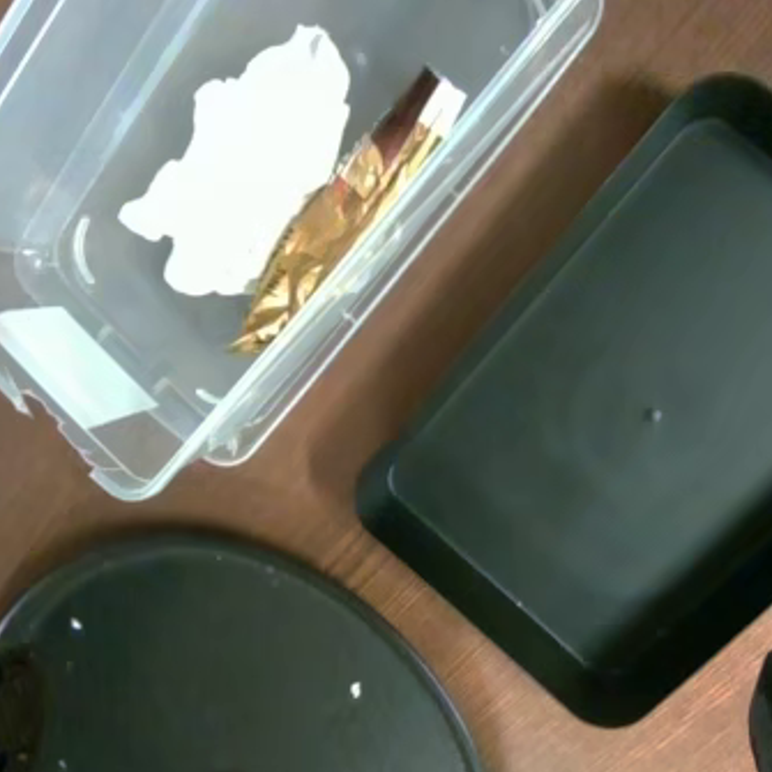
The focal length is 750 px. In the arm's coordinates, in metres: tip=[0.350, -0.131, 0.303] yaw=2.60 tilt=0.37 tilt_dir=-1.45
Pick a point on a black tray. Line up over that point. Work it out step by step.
Black tray: pixel (754, 342)
Where the gripper would land: (535, 398)
Offset right in the image ≈ 0.105 m
Offset up in the image ≈ 0.032 m
Image right, in the arm's axes = (cos(yaw), sin(yaw)) = (cos(2.60), sin(2.60)) = (-0.857, 0.516)
Image up, in the arm's axes = (-sin(yaw), cos(yaw)) = (-0.516, -0.857)
Move = offset right × image right + offset up × image up = 0.105 × (-0.857, 0.516) + 0.032 × (-0.516, -0.857) = (-0.106, 0.027) m
Goal = tip + move = (0.350, -0.131) + (-0.106, 0.027) = (0.244, -0.104) m
Distance to move = √((-0.106)² + 0.027²) = 0.109 m
Lined up before moving (within 0.02 m)? 0.109 ≥ 0.02, so no
